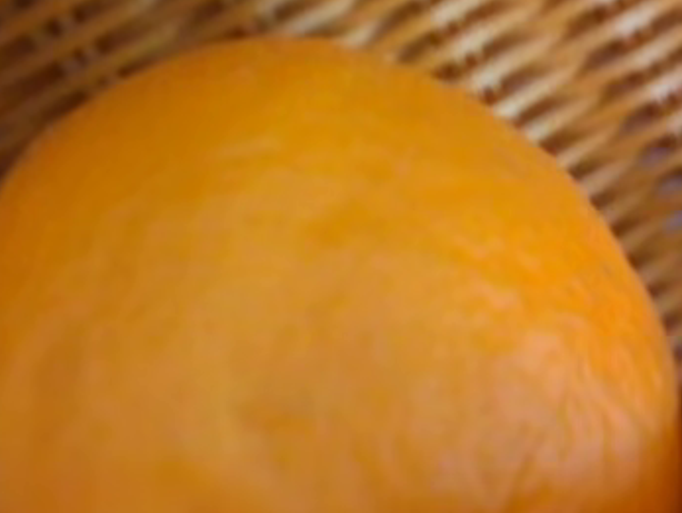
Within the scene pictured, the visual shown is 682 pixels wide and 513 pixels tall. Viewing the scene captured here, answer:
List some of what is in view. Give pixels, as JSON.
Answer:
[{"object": "orange", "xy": [305, 356]}]

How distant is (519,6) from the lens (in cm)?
14.9

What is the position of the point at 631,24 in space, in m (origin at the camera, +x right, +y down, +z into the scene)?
(0.037, -0.029, 0.151)

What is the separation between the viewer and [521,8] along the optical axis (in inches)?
5.87

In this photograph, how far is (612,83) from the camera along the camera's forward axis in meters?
0.153

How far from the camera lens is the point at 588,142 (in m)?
0.154

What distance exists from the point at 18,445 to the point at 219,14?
0.226ft

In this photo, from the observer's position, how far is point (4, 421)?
0.094m

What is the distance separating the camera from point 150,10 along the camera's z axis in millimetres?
144

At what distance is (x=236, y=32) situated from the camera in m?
0.146

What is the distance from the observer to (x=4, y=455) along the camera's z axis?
0.307 ft

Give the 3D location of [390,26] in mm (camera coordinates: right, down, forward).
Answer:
(6, -29, 148)
